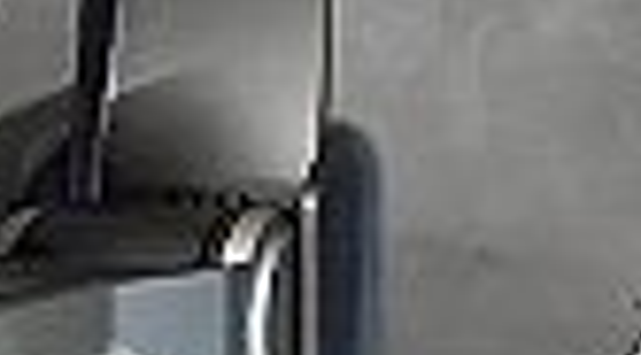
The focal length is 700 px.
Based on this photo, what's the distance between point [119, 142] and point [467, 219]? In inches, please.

10.3 in.

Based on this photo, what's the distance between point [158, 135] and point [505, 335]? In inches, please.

10.8 in.

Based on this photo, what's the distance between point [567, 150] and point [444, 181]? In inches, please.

2.7 in.

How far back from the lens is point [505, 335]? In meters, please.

0.375 m.

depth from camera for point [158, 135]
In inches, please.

19.7 in.

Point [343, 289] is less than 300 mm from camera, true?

Nope.

